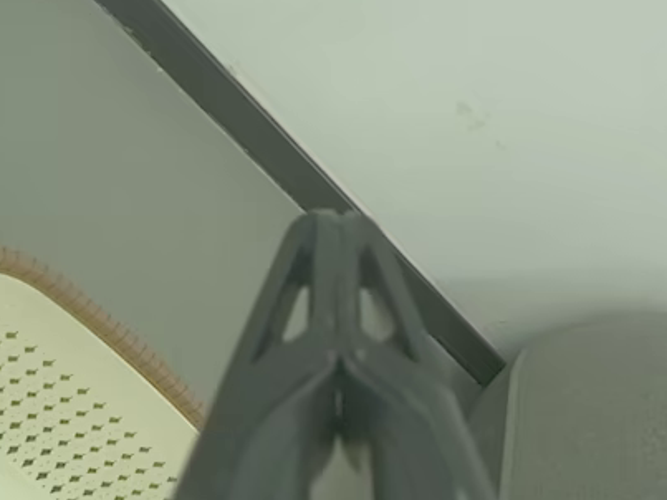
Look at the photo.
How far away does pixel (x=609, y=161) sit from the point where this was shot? 68.4 centimetres
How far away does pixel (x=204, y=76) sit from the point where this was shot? 71.2 centimetres
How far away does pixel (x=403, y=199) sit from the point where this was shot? 76.3 centimetres
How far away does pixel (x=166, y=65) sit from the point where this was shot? 71.3 centimetres
